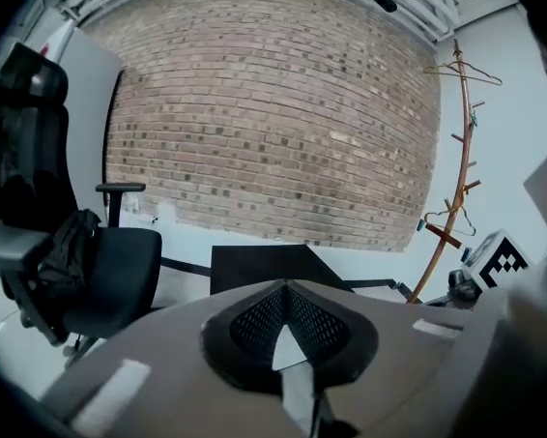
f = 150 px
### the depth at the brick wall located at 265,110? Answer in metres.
roughly 0.682 m

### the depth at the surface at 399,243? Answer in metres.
roughly 1.022 m

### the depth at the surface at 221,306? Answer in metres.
roughly 0.073 m

